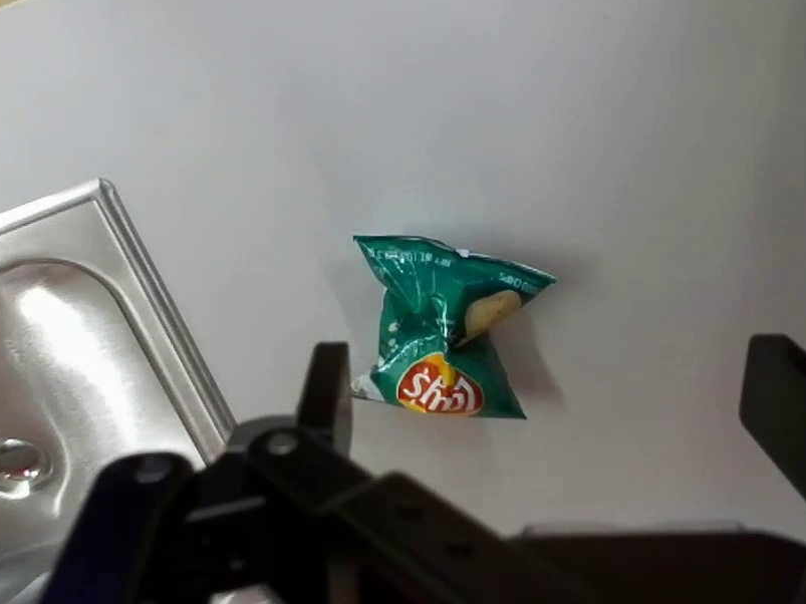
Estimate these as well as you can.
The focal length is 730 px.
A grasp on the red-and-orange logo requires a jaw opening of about 5 centimetres.
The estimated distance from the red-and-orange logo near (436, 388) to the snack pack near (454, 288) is 7 centimetres.
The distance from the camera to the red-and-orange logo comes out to 47 centimetres.
